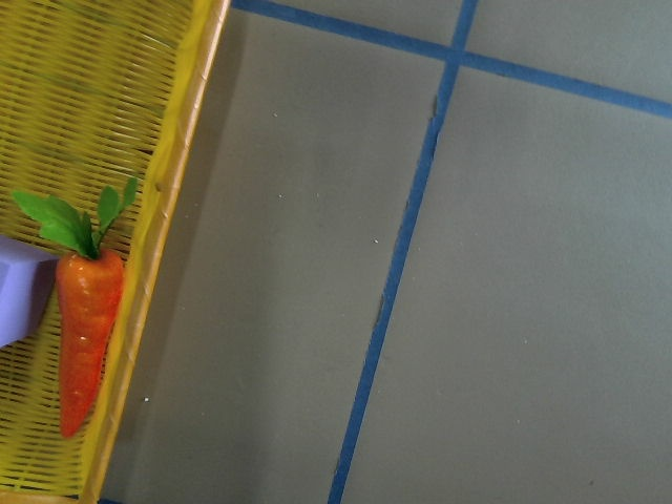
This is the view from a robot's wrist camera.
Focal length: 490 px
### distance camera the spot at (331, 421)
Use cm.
Approximately 37cm.

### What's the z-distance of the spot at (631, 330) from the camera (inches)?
Approximately 14in.

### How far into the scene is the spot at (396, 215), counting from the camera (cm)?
Approximately 35cm.

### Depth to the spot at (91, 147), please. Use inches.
Approximately 13in.

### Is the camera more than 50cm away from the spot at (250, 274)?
No.

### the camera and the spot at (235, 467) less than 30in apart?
Yes.

